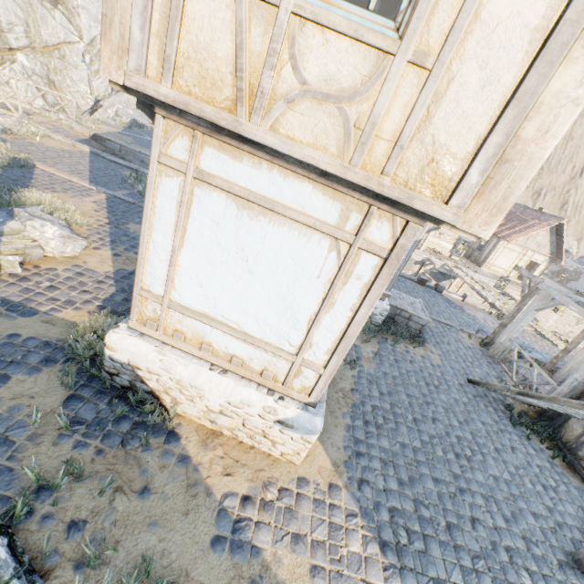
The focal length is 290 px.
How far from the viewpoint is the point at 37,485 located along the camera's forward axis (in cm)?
323

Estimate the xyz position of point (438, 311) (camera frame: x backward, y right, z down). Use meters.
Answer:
(-12.66, 6.35, 0.85)

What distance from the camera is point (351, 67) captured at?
2.43 metres

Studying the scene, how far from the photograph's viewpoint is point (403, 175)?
8.79ft

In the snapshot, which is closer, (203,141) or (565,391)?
(203,141)

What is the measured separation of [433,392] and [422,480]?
2.78 metres

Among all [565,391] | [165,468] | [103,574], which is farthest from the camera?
[565,391]

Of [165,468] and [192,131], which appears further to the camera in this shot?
[165,468]

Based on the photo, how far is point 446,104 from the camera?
2408 millimetres

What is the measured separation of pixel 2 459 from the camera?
332cm

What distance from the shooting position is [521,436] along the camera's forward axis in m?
7.19

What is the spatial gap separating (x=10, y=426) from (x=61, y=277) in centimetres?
347

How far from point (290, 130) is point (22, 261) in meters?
6.44

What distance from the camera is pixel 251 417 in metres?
4.25

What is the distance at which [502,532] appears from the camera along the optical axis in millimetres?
4793

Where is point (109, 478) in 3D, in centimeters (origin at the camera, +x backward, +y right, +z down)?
(-337, -210, 215)

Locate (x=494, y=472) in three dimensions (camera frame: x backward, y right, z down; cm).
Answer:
(-586, 406, 362)

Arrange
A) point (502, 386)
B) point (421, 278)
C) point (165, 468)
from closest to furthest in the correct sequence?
point (165, 468) → point (502, 386) → point (421, 278)

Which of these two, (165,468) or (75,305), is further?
(75,305)

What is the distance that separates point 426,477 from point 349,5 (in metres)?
6.52

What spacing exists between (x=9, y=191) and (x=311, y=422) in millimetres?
9683

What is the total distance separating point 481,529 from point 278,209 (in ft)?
19.4

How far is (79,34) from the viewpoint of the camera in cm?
2717
